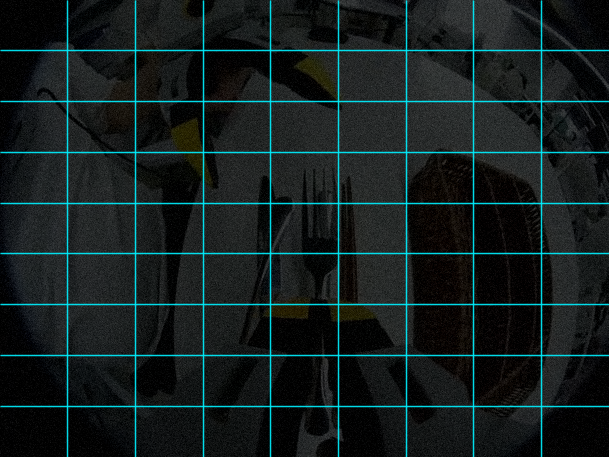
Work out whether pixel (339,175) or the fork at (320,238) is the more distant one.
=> pixel (339,175)
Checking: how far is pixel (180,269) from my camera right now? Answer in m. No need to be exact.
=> 0.14m
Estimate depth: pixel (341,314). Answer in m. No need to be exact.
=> 0.09m
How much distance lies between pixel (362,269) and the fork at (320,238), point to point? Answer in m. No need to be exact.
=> 0.05m
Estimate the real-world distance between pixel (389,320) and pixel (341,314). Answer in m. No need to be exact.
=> 0.09m
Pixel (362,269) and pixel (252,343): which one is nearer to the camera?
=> pixel (252,343)
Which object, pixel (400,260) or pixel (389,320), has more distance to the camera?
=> pixel (400,260)
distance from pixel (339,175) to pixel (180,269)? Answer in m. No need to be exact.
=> 0.17m
